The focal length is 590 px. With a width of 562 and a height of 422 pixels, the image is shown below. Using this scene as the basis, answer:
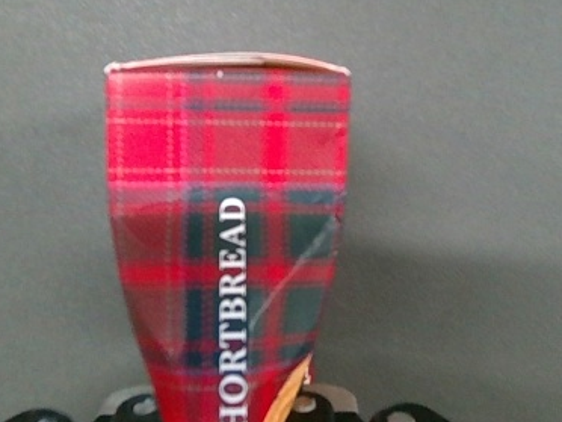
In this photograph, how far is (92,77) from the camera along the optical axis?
193 mm

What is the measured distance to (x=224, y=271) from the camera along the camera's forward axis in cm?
8.2

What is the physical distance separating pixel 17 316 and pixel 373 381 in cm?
12.4

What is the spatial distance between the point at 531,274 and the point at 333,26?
0.11 m

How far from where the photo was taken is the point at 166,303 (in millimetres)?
82

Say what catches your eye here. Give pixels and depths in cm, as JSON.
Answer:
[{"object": "tartan box", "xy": [227, 233], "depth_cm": 8.2}]

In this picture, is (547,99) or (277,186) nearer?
(277,186)

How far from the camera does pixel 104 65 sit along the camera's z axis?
0.633 feet

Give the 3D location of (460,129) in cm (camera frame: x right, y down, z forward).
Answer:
(6.2, -2.9, 20.2)

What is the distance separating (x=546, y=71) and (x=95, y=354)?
0.603 ft

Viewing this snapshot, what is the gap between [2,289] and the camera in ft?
0.65

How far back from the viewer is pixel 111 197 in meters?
0.08

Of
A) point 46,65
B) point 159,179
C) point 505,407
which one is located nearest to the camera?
point 159,179

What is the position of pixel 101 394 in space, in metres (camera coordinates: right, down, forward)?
(-0.061, 0.062, 0.205)

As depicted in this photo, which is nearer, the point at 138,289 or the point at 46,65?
the point at 138,289

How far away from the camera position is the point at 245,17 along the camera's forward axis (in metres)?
0.19

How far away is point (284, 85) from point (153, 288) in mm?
33

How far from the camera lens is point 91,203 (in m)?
0.20
